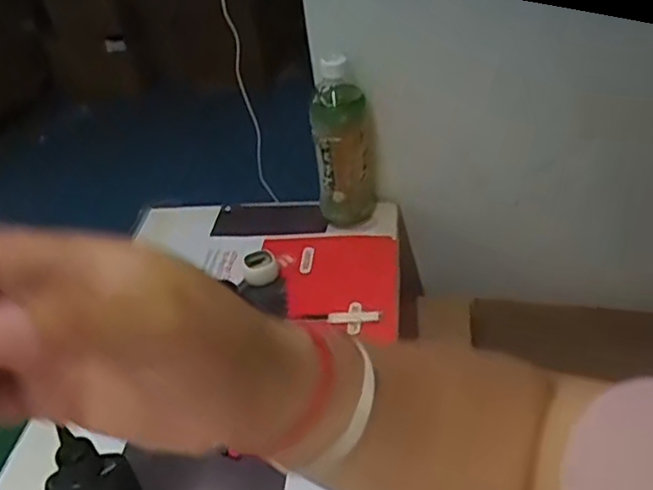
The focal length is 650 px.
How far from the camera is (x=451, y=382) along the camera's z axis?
34.2cm

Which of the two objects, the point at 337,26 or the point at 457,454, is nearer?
the point at 457,454

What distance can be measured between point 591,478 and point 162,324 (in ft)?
0.76

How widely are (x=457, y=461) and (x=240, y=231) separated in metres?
0.54

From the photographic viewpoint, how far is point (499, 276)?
875mm

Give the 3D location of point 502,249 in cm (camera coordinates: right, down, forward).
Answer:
(21.7, 0.6, 80.3)

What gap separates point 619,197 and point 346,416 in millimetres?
482

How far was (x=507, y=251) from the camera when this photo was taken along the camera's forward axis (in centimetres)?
79.9

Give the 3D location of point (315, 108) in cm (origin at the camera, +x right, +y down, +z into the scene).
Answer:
(-1.2, -15.0, 72.0)

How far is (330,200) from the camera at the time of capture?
2.560 feet

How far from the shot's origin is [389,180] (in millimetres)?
788

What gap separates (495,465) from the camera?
35.5 centimetres

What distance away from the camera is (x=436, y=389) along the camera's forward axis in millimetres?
344

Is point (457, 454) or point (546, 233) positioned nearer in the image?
point (457, 454)

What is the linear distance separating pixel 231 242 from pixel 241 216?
60mm

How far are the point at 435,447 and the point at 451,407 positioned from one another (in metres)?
0.03

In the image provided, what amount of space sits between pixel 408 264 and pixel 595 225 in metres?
0.25

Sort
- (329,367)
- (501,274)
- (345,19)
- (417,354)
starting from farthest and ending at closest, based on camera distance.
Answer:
(501,274) > (345,19) > (417,354) > (329,367)

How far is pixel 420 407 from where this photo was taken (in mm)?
347

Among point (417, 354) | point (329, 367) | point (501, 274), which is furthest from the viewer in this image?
point (501, 274)

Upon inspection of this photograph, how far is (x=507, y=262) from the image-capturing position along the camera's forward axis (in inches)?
32.86

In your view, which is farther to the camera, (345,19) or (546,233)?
(546,233)

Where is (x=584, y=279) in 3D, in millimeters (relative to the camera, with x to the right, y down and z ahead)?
(341, 45, 865)
